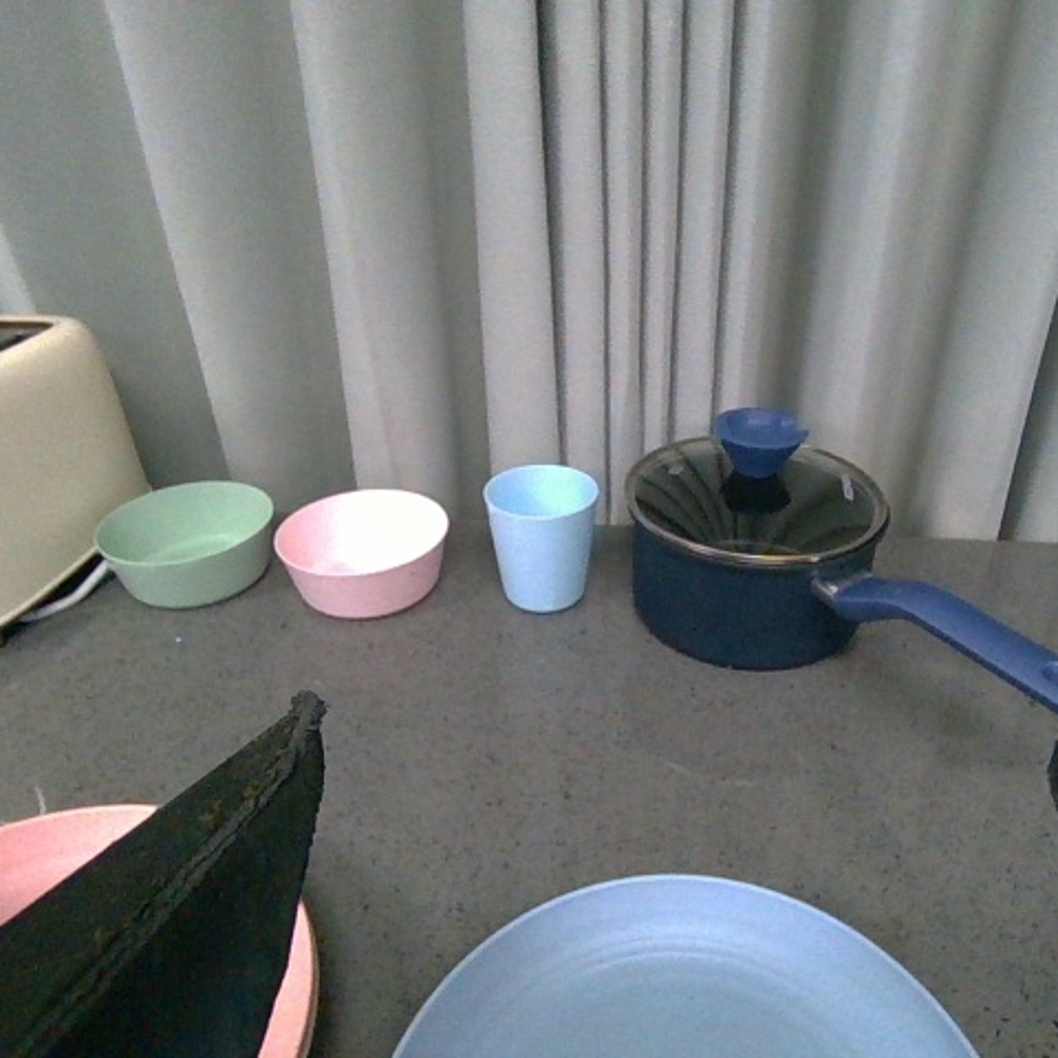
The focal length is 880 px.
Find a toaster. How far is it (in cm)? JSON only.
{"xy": [18, 441], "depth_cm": 56.6}
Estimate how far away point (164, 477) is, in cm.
73.6
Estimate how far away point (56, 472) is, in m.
0.597
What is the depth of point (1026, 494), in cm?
69.9
